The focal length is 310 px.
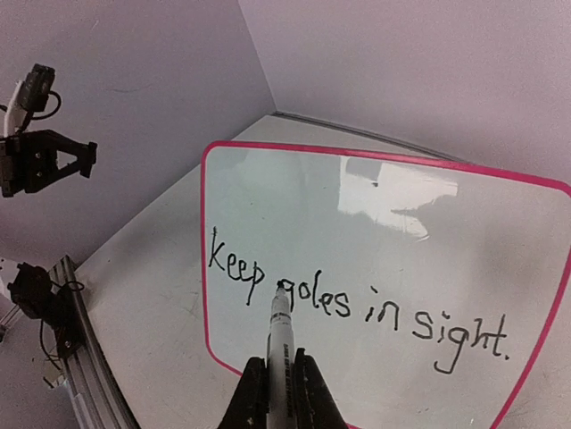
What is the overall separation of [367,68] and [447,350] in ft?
1.878

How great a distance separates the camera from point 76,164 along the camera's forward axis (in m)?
0.290

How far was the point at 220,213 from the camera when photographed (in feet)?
1.045

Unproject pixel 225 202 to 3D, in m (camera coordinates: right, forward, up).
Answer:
(-0.055, 0.311, 0.014)

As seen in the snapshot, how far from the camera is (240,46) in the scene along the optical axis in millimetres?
792

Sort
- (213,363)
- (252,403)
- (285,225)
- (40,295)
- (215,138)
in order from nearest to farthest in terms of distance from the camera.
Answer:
1. (252,403)
2. (285,225)
3. (213,363)
4. (40,295)
5. (215,138)

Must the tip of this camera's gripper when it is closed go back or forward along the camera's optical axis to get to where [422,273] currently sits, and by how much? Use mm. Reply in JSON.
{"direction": "forward", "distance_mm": 117}

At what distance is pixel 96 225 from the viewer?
69.3 cm

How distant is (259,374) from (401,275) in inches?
6.84

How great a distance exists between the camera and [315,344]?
274mm

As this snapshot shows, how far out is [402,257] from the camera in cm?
21.8

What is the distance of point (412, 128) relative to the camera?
1.994ft

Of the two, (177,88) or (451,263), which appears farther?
(177,88)

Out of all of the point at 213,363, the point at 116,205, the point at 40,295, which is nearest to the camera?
the point at 213,363

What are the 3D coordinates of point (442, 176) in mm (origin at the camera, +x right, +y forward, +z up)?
(113, 192, 27)

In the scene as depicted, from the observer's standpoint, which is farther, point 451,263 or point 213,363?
point 213,363

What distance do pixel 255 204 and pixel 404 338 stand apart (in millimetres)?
180

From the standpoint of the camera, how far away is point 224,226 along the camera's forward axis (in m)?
0.319

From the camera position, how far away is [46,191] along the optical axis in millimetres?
574

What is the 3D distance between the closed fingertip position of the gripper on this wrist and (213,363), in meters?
0.359

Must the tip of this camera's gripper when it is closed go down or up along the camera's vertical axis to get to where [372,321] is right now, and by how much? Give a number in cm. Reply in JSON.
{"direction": "down", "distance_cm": 3.7}

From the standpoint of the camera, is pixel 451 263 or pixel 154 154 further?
pixel 154 154

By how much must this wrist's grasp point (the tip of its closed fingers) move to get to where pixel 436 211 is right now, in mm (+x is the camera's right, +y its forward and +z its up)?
(109, 105, 54)

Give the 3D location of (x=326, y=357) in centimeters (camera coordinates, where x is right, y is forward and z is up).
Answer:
(4.5, 27.0, -13.5)

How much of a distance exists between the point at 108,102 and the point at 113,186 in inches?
8.24

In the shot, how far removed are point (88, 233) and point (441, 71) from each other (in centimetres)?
86.8

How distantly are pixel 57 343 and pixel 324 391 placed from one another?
64.6 centimetres
